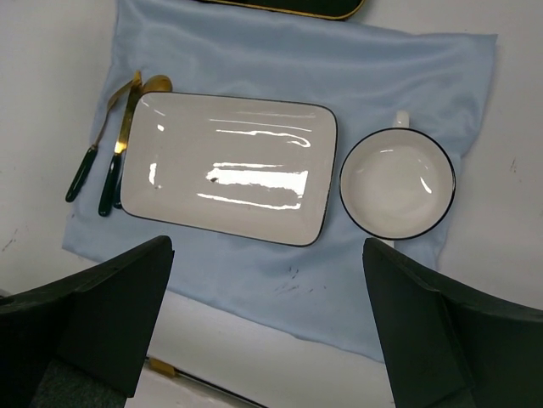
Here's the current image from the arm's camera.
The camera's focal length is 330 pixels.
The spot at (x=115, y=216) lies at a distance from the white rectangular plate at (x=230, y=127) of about nineteen centimetres.
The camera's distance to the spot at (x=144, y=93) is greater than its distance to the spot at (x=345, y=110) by six centimetres.
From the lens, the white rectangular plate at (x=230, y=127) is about thirty-nine centimetres away.
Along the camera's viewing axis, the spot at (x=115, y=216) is forty-three centimetres out.
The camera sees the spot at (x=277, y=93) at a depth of thirty-nine centimetres.
